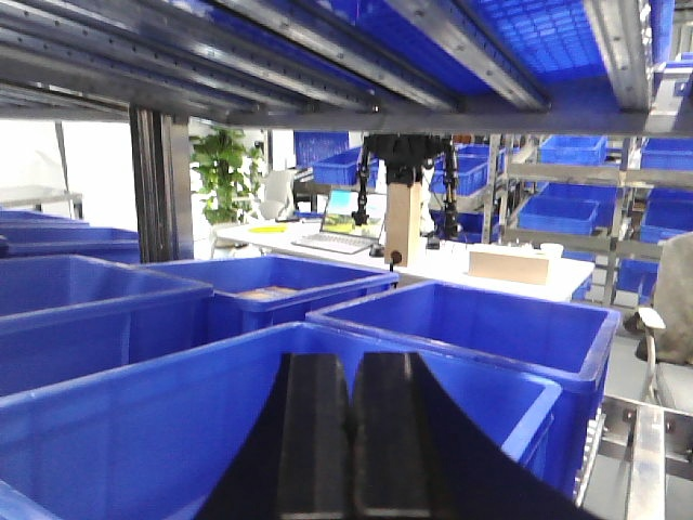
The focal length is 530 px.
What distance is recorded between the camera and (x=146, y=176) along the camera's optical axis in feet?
3.499

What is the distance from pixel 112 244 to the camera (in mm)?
1246

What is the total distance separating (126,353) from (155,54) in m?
0.391

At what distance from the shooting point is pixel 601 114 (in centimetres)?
80.0

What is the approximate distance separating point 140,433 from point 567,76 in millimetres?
703

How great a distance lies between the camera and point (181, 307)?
0.700m

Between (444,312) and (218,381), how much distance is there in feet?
1.936

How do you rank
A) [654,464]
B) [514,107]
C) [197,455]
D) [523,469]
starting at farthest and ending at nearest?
[514,107] > [654,464] > [197,455] > [523,469]

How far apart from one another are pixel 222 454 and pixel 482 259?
3.912 ft

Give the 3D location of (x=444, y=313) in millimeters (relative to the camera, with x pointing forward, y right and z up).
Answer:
(1016, 194, -131)

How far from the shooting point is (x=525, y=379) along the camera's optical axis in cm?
51.1

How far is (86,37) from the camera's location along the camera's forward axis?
630mm

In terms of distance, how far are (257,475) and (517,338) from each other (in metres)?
0.933

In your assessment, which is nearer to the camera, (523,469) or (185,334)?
(523,469)

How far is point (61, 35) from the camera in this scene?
0.650 m

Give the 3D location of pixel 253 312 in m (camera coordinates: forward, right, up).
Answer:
(0.722, -0.120, -0.092)

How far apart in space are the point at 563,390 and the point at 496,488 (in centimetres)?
48.5

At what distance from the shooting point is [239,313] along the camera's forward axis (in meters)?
0.731

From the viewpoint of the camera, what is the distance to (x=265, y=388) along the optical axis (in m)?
0.589

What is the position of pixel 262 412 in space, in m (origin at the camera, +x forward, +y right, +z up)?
(0.101, -0.015, -0.032)

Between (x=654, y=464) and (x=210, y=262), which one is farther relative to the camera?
(x=210, y=262)

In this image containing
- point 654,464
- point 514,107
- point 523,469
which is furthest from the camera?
point 514,107

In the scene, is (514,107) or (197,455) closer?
(197,455)
